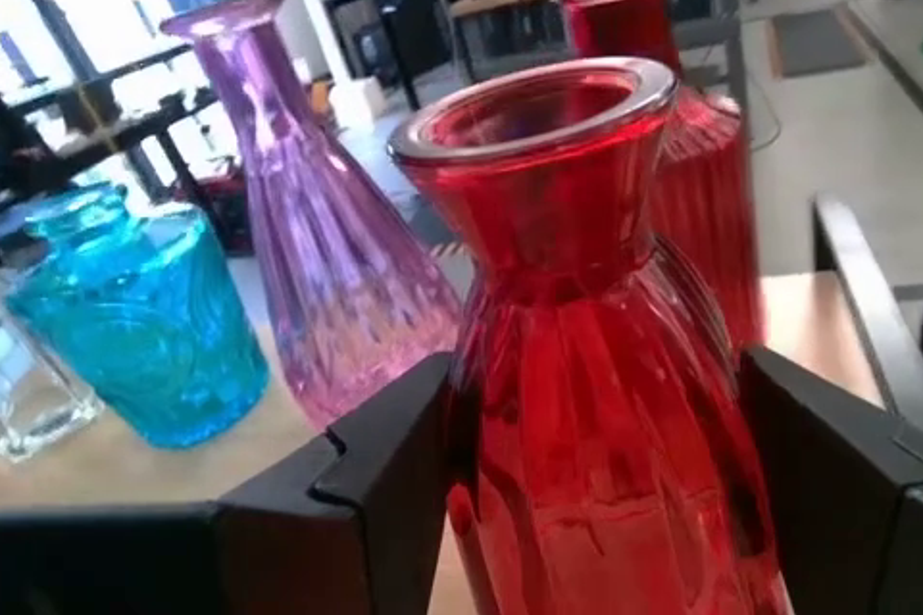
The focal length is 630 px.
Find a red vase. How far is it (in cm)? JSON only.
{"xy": [608, 504], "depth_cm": 8.2}
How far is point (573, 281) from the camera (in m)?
0.08
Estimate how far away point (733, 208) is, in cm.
16.8
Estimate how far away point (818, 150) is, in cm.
259.9
